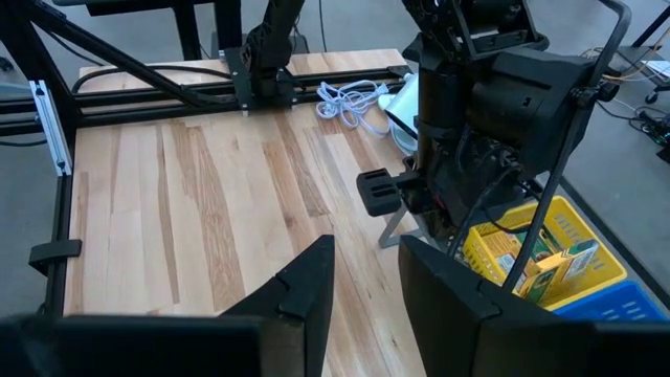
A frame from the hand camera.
Mirror this picture across its horizontal midline: is the blue basket located at (622, 303) now right or left of centre?
Right.

If the camera were level and pointing due south, would the yellow basket located at (566, 225) be toward the east or west?
West.

